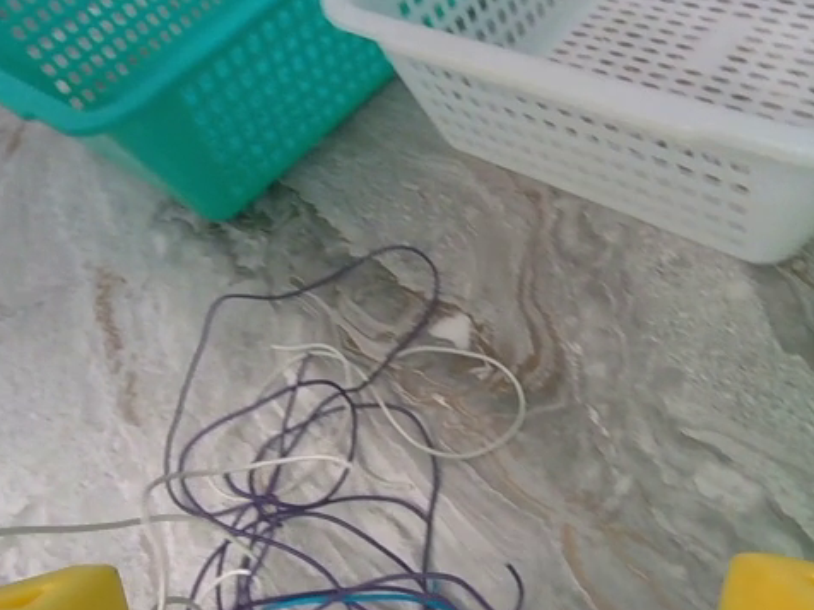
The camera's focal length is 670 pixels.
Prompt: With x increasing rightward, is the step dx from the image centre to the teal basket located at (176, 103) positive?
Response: no

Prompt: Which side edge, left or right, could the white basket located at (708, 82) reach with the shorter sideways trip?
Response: right

